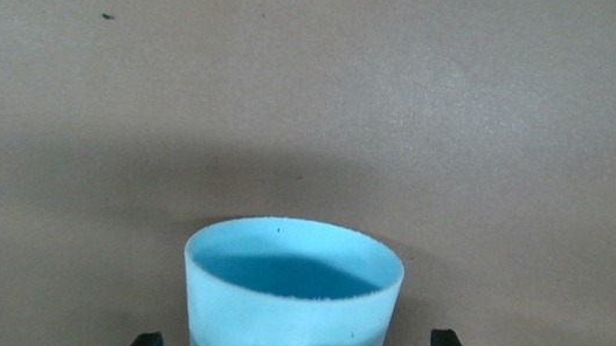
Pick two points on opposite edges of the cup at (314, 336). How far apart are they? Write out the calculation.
Real size: about 6.5 cm
Opposite edges: (191, 336), (383, 336)
Apparent size = 383 - 191 = 192 px
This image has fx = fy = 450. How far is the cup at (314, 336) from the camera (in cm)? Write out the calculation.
Depth = focal length * real size / apparent size = 450 * 6.5 / 192 = 15.2 cm
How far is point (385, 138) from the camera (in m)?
0.189
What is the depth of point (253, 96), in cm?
18.7
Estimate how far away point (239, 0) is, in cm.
18.3
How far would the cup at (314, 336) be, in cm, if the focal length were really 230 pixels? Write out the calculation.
Depth = focal length * real size / apparent size = 230 * 6.5 / 192 = 7.8 cm
